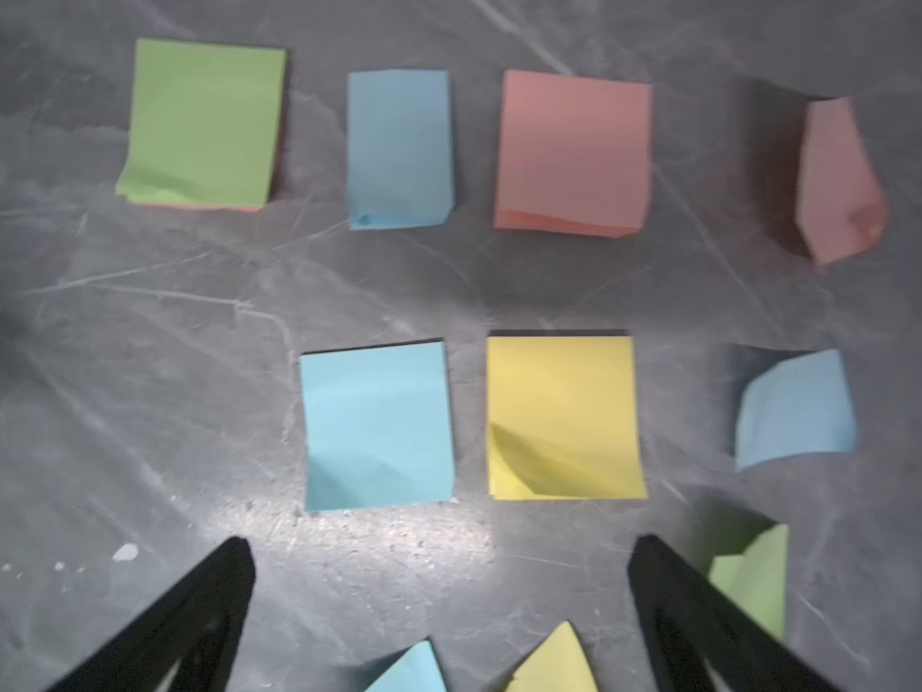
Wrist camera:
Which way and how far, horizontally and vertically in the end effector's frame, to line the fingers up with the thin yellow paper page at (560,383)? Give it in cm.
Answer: Right by 6.8 centimeters, then down by 2.5 centimeters.
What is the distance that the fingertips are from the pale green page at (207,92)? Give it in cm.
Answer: Around 23.0 centimeters.
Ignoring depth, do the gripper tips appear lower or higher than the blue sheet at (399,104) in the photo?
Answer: Lower.
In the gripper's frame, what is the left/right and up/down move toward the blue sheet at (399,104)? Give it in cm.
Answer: Left by 1.8 centimeters, then up by 9.9 centimeters.
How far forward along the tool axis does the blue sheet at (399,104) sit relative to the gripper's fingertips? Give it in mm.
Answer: Around 168 millimeters.
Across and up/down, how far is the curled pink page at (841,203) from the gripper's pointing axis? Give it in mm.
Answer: Right by 217 millimeters, then up by 55 millimeters.
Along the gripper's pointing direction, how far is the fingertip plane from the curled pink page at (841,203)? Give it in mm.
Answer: Around 153 millimeters.
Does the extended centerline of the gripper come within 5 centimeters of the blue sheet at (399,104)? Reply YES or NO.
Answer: NO.
